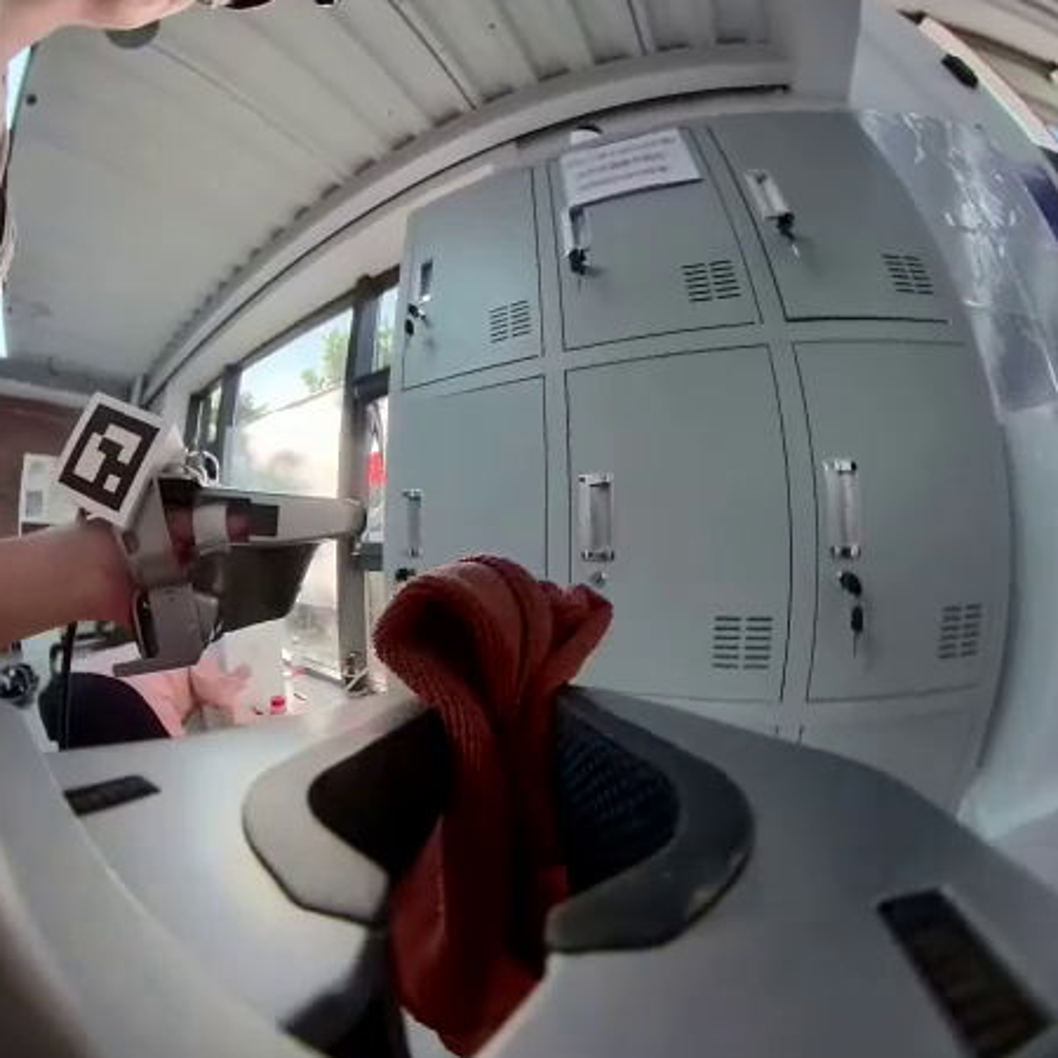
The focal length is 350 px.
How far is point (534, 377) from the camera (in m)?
0.487
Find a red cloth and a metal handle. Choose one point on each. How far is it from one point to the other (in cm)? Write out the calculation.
Red cloth: at (483, 640), depth ≈ 9.1 cm
Metal handle: at (598, 490), depth ≈ 43.7 cm
Offset in the image plane ≈ 13.7 cm
Depth offset = 43.7 - 9.1 = 34.6 cm
Total distance = √(offset in the image plane² + depth offset²) = √(13.7² + 34.6²) = 37.2 cm
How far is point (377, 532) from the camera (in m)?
1.603
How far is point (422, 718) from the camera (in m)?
0.078
